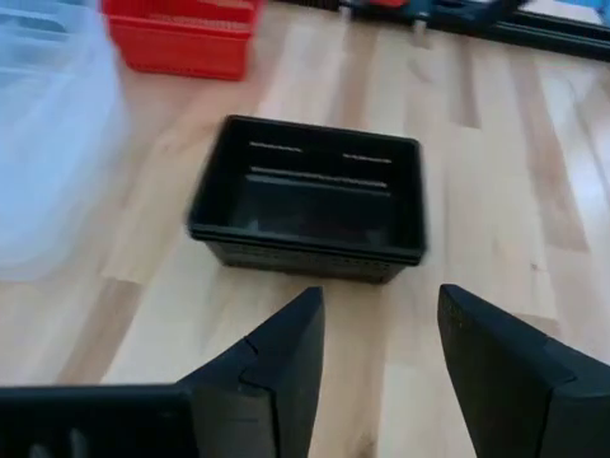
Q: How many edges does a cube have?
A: Twelve edges
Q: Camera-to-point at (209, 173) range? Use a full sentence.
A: The camera is separated from the point at (209, 173) by 11.5 in.
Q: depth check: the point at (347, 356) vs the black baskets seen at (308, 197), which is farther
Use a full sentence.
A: Depth comparison of the point at (347, 356) and the black baskets seen at (308, 197): the farther is the black baskets seen at (308, 197).
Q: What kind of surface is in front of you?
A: It is a light wooden tabletop.
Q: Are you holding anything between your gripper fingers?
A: No, nothing.
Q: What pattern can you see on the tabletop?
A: Lighter and darker wood strips
